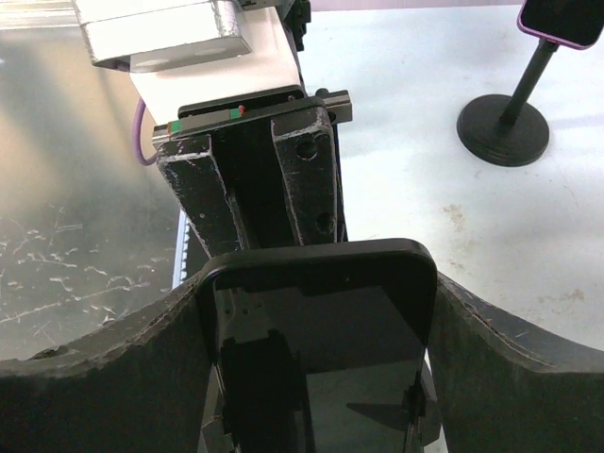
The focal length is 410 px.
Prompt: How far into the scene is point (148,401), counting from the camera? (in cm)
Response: About 8.7 centimeters from the camera.

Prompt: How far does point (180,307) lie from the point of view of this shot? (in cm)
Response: Close to 10.7 centimeters.

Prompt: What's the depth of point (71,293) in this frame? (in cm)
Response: Its depth is about 41.3 centimeters.

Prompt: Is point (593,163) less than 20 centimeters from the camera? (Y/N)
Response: N.

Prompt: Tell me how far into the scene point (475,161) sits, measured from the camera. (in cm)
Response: 48.5 centimeters from the camera.

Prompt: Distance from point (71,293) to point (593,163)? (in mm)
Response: roughly 608 millimeters

